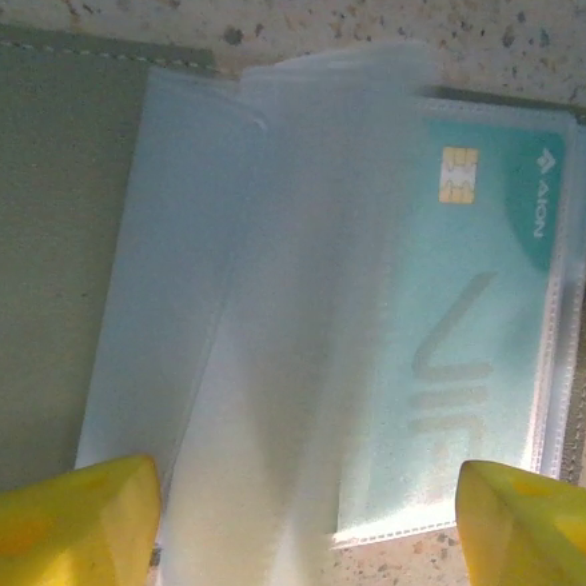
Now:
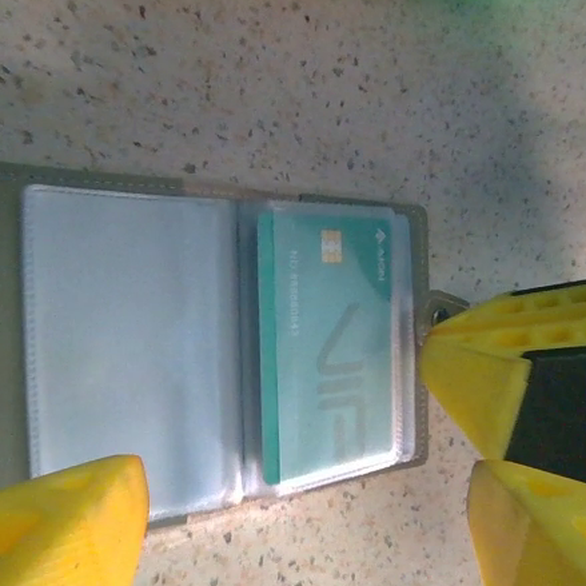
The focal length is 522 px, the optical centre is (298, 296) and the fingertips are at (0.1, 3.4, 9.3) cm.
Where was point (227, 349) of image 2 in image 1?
[273, 334]
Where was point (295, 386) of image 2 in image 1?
[374, 397]
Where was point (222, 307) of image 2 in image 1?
[270, 269]
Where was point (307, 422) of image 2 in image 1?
[388, 450]
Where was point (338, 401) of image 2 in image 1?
[441, 421]
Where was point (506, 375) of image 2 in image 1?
out of view
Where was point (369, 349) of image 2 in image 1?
[502, 345]
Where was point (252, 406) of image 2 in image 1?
[310, 422]
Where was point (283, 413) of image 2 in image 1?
[351, 437]
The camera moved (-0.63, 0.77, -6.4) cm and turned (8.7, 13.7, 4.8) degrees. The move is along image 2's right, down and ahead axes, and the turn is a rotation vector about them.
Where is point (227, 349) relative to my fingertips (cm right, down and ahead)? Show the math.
Same point in image 1: (273, 334)
Lens distortion: small
Without the rotation = (273, 334) rotated by (-8.7, -13.7, -4.8) degrees = (149, 426)
Shift in x = 149 − 227 = -78 px
Pixels from centre = 149 − 298 = -149 px
Depth = (focal length × move right − pixels from centre × move ahead) ÷ shift = (522 × (-0.63) − (-149) × (-6.4)) ÷ (-78) = (-328.86 − 953.6) ÷ (-78) = -1282.46 ÷ (-78) = 16.4 cm
Right of the camera = (x − centre x) × depth ÷ focal length = (227 − 298) × 16.4 ÷ 522 = -2.2 cm
Down from the camera = (y − centre y) × depth ÷ focal length = (349 − 296) × 16.4 ÷ 522 = 1.7 cm
From the fingertips = (right, down, depth) − fingertips = (-2.2, 1.7, 16.4) − (0.1, 3.4, 9.3) = (-2.3, -1.7, 7.1) cm
Between the fingers? no
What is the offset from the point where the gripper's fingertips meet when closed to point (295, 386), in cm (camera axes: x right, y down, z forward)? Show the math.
Same point in image 1: (374, 397)
Lens distortion: small
Without the rotation = (374, 397) rotated by (-8.7, -13.7, -4.8) degrees = (261, 480)
Shift in y = 480 − 386 = 94 px
Pixels from centre = 480 − 296 = 184 px
Depth = (focal length × move down − pixels from centre × move ahead) ÷ shift = (522 × 0.77 − 184 × (-6.4)) ÷ 94 = (401.94 − (-1177.6)) ÷ 94 = 1579.54 ÷ 94 = 16.8 cm
Right of the camera = (x − centre x) × depth ÷ focal length = (295 − 298) × 16.8 ÷ 522 = -0.1 cm
Down from the camera = (y − centre y) × depth ÷ focal length = (386 − 296) × 16.8 ÷ 522 = 2.9 cm
From the fingertips = (right, down, depth) − fingertips = (-0.1, 2.9, 16.8) − (0.1, 3.4, 9.3) = (-0.2, -0.5, 7.5) cm
Between the fingers? no
